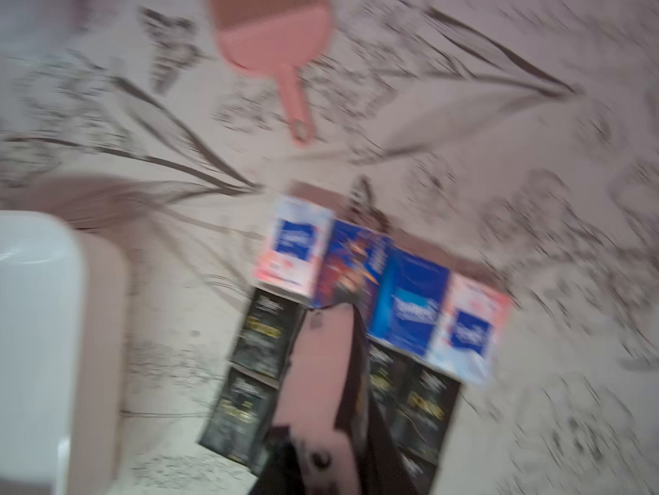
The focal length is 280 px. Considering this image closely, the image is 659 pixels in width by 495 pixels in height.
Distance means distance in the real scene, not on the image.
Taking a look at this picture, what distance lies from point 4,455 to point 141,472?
0.406ft

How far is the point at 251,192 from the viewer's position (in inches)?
10.80

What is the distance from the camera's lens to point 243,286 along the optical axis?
26.5 centimetres

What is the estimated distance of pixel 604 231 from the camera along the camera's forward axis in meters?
0.26

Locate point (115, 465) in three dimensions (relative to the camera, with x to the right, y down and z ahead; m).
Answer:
(-0.189, 0.179, 0.251)

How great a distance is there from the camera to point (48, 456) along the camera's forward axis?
0.827 feet

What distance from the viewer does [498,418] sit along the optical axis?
24.6 cm

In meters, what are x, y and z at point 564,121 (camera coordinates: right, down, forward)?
(0.236, -0.118, 0.273)

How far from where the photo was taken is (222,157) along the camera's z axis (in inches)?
10.97

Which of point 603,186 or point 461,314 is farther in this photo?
point 603,186

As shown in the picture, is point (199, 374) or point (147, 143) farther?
point (147, 143)

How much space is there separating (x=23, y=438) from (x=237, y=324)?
0.21 meters

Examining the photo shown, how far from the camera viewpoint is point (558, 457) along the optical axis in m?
0.24

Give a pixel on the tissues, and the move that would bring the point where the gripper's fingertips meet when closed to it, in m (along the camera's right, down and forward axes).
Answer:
(411, 300), offset (0.066, -0.008, 0.133)

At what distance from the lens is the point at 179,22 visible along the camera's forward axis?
29.6cm

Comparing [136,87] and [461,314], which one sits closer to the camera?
[461,314]

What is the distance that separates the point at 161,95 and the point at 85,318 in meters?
0.21

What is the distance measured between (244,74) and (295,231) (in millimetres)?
173
